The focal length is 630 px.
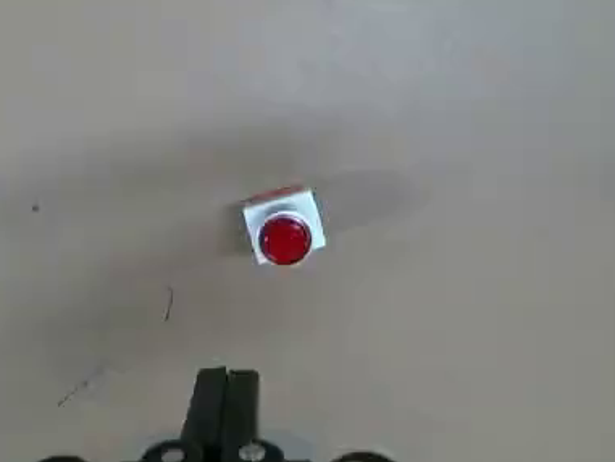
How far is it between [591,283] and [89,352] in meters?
0.30

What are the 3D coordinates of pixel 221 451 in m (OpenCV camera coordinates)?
(-0.016, 0.041, 0.119)

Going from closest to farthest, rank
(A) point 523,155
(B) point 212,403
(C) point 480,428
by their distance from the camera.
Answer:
(B) point 212,403, (A) point 523,155, (C) point 480,428

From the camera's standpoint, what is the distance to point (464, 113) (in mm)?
356

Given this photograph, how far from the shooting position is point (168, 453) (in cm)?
11.3

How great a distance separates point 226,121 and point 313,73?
5.7cm

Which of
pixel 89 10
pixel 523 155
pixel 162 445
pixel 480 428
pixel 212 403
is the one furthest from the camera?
pixel 480 428

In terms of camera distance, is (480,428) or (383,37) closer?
(383,37)

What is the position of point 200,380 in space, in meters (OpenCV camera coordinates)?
(-0.025, 0.034, 0.147)

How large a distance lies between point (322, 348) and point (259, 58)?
17.4 cm

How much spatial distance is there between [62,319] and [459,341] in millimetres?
238

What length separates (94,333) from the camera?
14.80 inches

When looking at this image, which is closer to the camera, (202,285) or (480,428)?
(202,285)

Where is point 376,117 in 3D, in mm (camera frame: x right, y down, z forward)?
(39, -65, 355)

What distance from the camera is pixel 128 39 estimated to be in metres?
0.34

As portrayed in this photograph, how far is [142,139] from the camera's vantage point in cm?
35.2

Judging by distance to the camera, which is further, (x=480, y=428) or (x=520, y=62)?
(x=480, y=428)

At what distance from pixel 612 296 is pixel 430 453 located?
0.472 ft

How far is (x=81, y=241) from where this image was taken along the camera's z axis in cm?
36.4

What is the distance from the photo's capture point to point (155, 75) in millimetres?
345

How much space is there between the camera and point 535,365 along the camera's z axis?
1.279 feet

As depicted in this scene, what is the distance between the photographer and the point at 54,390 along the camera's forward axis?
1.255 ft

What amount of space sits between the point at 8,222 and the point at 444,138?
259 mm
